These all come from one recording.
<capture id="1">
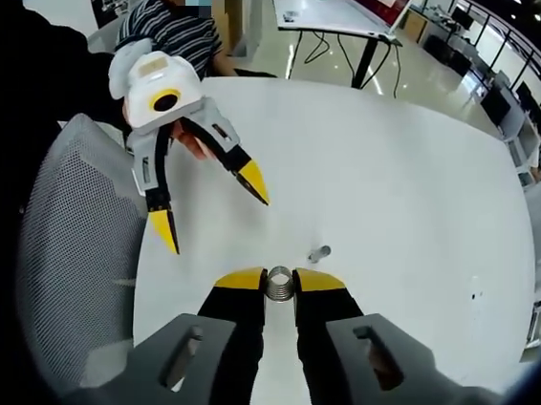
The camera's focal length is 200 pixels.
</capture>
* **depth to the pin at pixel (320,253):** 19.9 centimetres
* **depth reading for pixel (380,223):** 27.5 centimetres
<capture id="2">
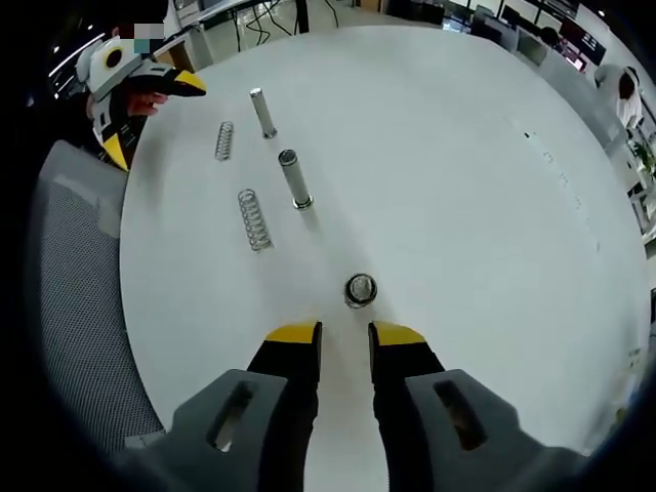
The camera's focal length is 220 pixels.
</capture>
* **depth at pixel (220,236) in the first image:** 25.9 centimetres
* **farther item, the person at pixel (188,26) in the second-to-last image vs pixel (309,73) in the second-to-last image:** Pixel (309,73) in the second-to-last image
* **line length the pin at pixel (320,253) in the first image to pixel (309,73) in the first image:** 178.3 centimetres
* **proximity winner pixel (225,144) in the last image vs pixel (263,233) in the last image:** Pixel (263,233) in the last image
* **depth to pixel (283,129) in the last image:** 21.8 centimetres
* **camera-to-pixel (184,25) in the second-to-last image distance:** 41.0 centimetres
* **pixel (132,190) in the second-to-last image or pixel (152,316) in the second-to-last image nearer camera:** Pixel (152,316) in the second-to-last image
